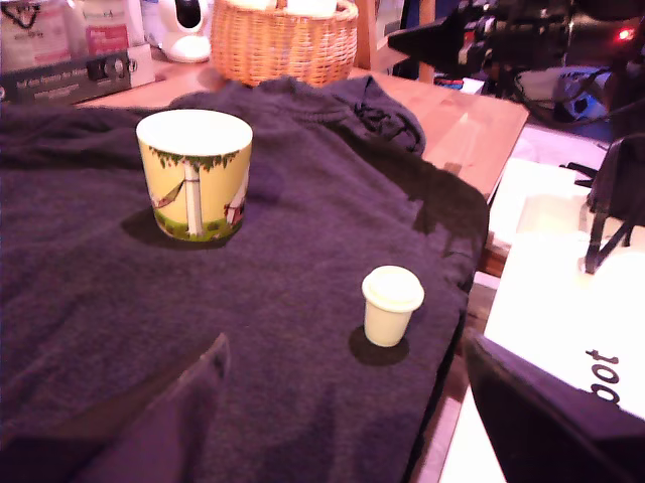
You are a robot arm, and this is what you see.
Question: Picture-wise, does getting the dark cloth located at <106, 297> to the cup located at <196, 150> require moving it down or up?
Answer: Up

Question: Horizontally in the photo, is the path from the dark cloth located at <106, 297> to the wicker basket located at <260, 45> to the right or to the left?
Answer: Right

Question: Does the dark cloth located at <106, 297> need to move down or up in the image so that it reaches the wicker basket located at <260, 45>?
Answer: Up

Question: If the wicker basket located at <260, 45> is the reference, is the cup located at <196, 150> closer to the camera or farther away?
Answer: Closer

Question: Is the cup located at <196, 150> too broad to fit between fingers with a 17 centimetres opening? True or false?
Answer: False

Question: Does moving the wicker basket located at <260, 45> to where the dark cloth located at <106, 297> is mean moving it farther from the camera or closer to the camera?
Answer: Closer

